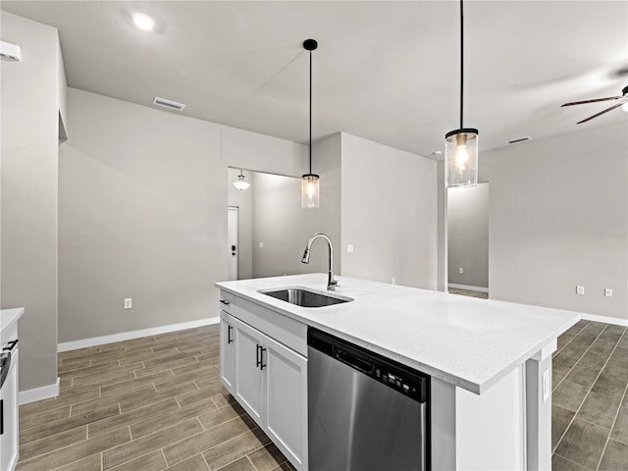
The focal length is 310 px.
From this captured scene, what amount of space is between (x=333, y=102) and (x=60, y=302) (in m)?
3.71

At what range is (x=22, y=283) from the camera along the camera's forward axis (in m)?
2.28

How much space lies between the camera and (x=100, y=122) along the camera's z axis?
3518 millimetres

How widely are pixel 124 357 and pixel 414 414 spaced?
10.6ft

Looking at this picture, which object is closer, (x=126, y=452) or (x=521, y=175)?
(x=126, y=452)

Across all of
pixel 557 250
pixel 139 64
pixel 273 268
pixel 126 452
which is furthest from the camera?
pixel 273 268

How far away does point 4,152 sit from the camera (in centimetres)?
223

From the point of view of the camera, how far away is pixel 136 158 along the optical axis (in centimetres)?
376

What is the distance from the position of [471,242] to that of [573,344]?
4.20 metres

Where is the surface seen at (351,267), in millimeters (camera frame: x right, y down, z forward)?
(588, 496, 4855)

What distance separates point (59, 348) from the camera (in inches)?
130

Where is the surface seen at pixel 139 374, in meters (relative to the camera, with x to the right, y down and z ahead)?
(-1.59, 1.27, 2.85)

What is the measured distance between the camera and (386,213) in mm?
5465

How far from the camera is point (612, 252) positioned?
4.48 meters

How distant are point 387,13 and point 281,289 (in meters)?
2.14

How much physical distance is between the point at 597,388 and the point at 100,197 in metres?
5.14

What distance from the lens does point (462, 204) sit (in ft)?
25.5

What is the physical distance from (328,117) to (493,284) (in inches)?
168

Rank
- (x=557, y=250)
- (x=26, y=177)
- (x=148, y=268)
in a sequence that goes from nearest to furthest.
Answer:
1. (x=26, y=177)
2. (x=148, y=268)
3. (x=557, y=250)

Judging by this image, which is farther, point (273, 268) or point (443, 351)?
point (273, 268)

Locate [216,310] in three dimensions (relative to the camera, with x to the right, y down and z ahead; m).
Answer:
(-1.39, 1.07, 4.43)

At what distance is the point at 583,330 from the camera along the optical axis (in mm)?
4176
